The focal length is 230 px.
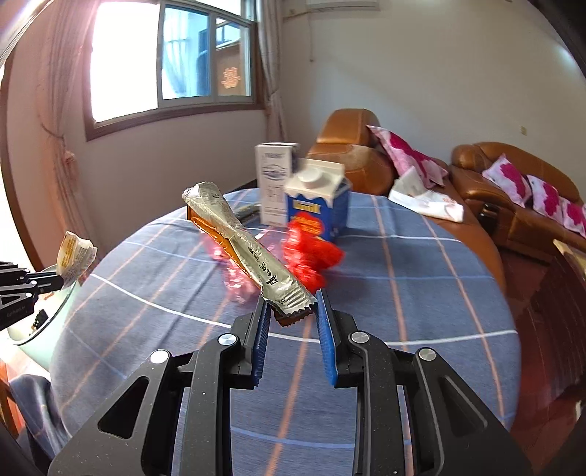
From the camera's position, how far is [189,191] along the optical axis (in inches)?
7.08

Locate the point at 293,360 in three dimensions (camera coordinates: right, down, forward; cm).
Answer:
(0.3, 9.9, 16.8)

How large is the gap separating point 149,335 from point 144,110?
1522mm

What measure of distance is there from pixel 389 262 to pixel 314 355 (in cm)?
16.0

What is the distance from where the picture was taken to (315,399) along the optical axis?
13.5 centimetres

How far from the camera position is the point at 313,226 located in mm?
310

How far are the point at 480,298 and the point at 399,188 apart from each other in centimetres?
100.8

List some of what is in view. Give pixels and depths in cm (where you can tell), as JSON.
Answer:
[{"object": "blue carton", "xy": [319, 205], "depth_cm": 29.0}, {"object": "brown sofa", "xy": [518, 224]}]

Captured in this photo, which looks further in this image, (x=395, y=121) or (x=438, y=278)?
(x=395, y=121)

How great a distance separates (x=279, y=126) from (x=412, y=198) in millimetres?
1783

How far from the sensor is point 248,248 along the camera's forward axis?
0.136 metres

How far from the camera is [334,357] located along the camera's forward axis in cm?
7.0

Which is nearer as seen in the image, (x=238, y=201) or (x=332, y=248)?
(x=332, y=248)

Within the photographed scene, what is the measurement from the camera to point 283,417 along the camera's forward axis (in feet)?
0.405

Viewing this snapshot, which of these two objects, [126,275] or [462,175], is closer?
[126,275]

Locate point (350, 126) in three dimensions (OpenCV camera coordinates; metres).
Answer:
(0.364, -0.680, 1.204)

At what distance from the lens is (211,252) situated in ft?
0.997

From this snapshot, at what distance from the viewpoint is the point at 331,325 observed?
8.5cm
